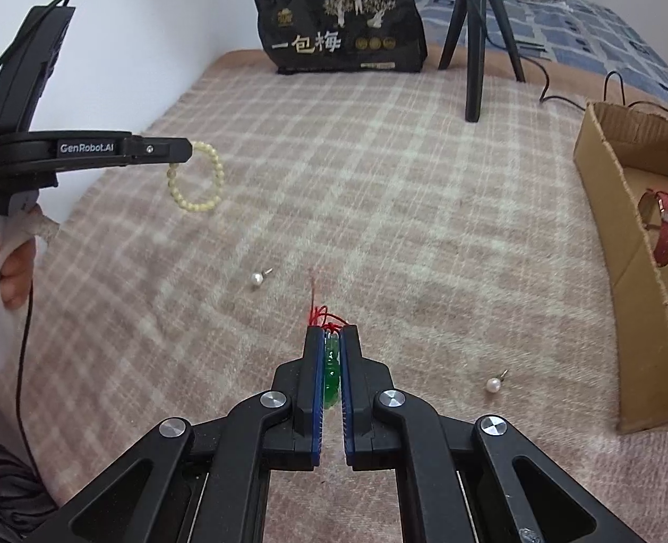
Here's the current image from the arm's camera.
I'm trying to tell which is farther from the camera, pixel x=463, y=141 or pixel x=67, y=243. pixel x=67, y=243
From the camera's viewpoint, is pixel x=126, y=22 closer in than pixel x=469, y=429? no
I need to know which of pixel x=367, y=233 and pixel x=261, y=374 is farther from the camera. pixel x=367, y=233
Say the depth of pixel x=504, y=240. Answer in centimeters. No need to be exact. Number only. 21
